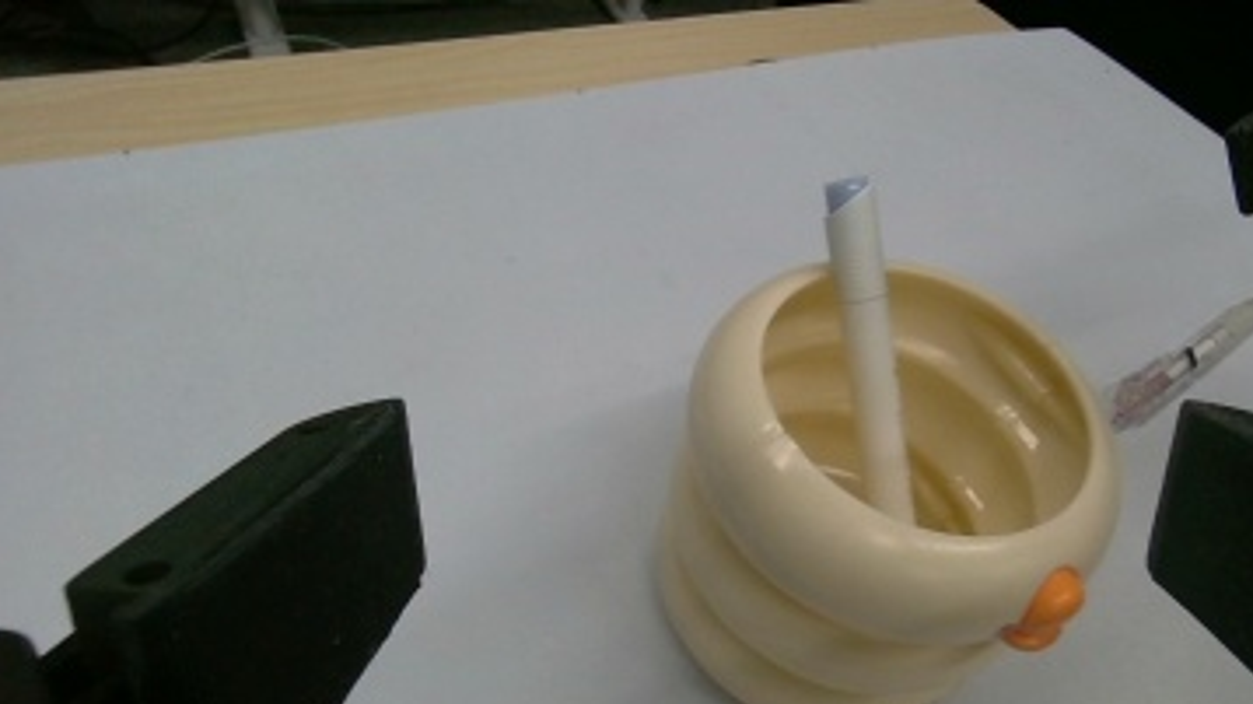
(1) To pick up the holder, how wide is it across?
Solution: about 95 mm
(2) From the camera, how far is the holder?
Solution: about 153 mm
